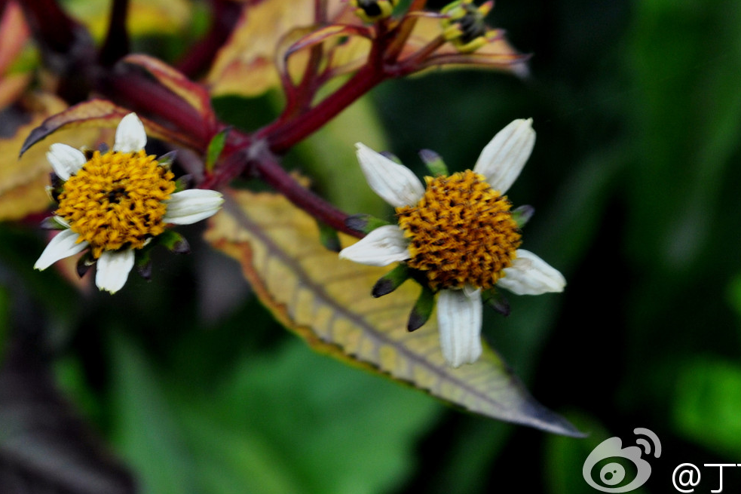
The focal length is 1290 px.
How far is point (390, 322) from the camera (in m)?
0.100
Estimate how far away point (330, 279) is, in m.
0.103
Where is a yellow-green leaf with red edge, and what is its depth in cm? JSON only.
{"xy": [357, 314], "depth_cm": 10.1}
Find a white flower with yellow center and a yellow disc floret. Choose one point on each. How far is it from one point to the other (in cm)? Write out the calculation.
White flower with yellow center: pixel (457, 237), depth ≈ 9.2 cm
Yellow disc floret: pixel (460, 232), depth ≈ 9.1 cm
Difference in the image plane ≈ 0.0 cm
Depth difference = 9.2 − 9.1 = 0.1 cm
Straight-line distance = √(difference in the image plane² + depth difference²) = √(0.0² + 0.1²) = 0.1 cm
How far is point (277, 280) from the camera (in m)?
0.103
